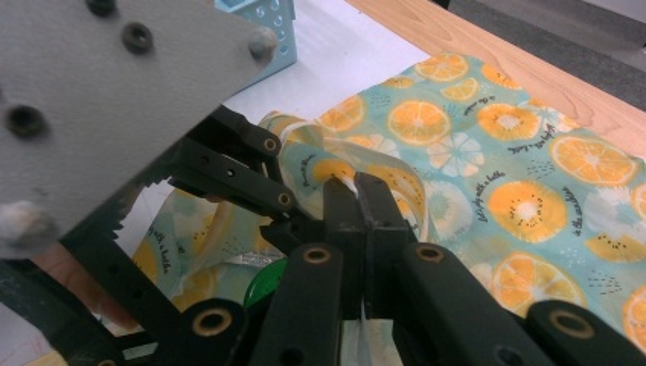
Comparing how far pixel 211,285 and pixel 422,141 are from the camera, the nearer is pixel 211,285.
The camera is separated from pixel 375,302 by 8 centimetres.
Comparing pixel 625,310 and pixel 127,153, the smaller distance from the camera belongs to pixel 127,153.
Pixel 532,66 is farther from the camera than pixel 131,224 by 8 centimetres.
